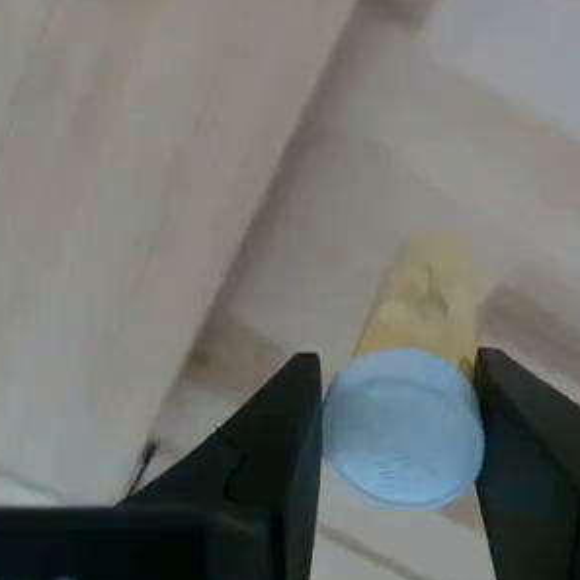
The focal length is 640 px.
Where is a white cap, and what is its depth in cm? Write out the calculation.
Pixel: (405, 438)
Edge pixels: (403, 350), (403, 508)
Size in pixels = 508 − 350 = 158 px
Real size ≈ 2.4 cm
Depth = focal length × real size / size in pixels = 640 × 2.4 / 158 = 9.7 cm
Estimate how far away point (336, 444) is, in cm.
9.6
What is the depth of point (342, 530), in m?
0.312
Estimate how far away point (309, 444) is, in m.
0.082
